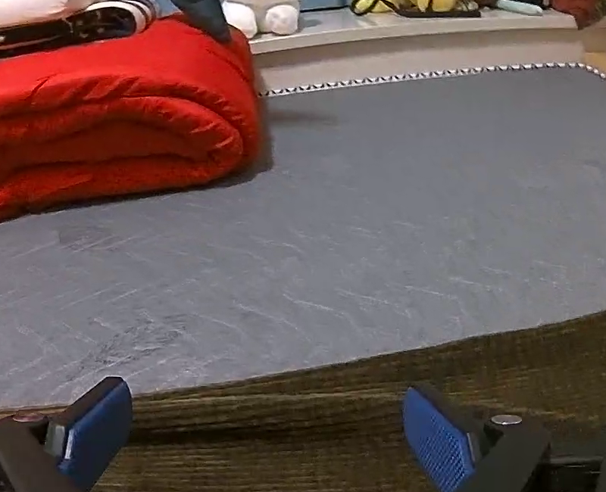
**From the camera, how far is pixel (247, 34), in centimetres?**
133 cm.

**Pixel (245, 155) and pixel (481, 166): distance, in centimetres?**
38 cm.

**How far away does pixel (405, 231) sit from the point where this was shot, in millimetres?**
704 mm.

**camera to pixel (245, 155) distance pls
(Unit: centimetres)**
92 cm.

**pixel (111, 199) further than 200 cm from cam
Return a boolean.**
False

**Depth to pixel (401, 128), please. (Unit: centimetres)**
105 cm.

